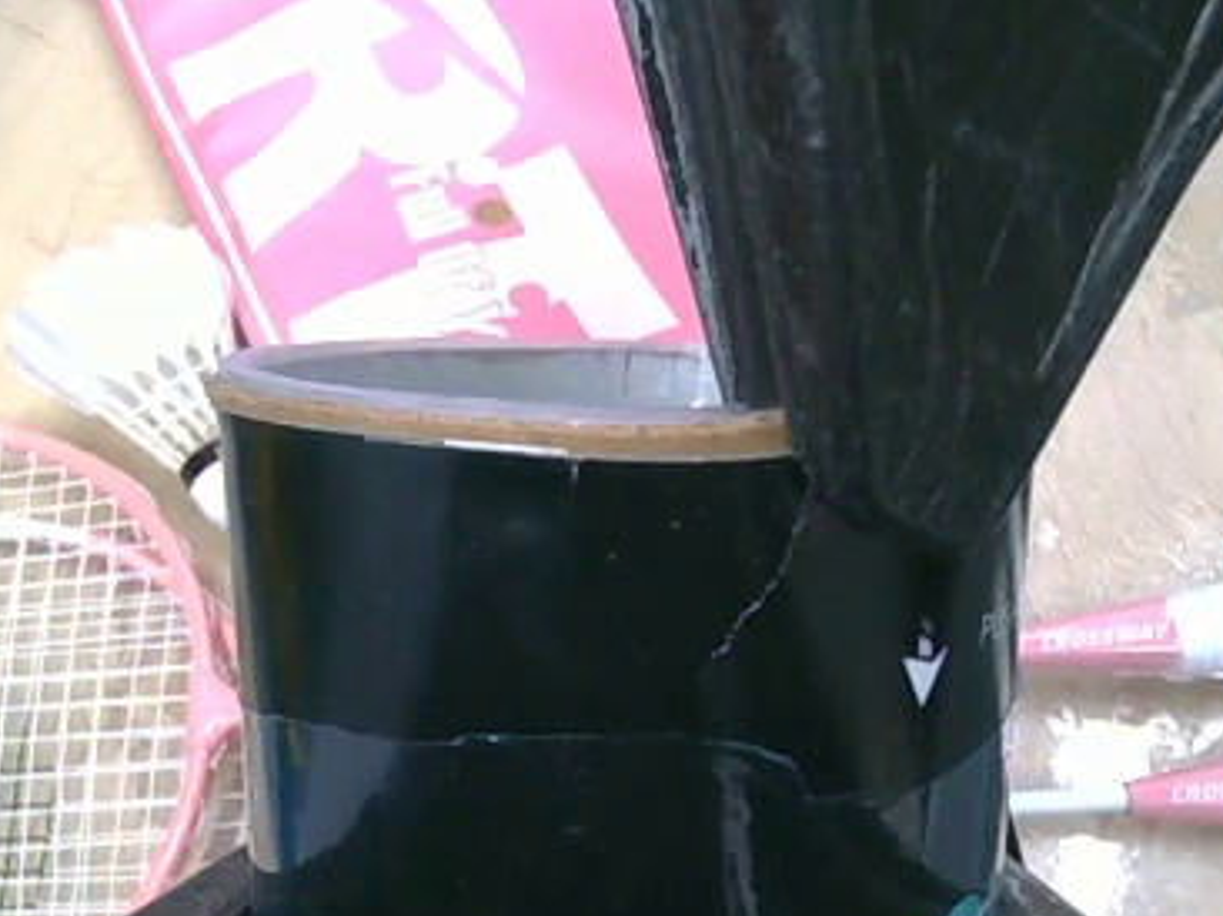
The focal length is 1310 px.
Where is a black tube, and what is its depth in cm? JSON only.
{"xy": [629, 740], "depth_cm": 8.4}
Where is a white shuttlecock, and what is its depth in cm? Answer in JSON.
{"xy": [118, 329], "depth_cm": 35.1}
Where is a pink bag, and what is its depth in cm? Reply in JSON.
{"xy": [362, 21], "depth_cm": 41.6}
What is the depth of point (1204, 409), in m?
0.388
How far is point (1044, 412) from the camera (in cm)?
7.9
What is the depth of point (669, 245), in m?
0.385
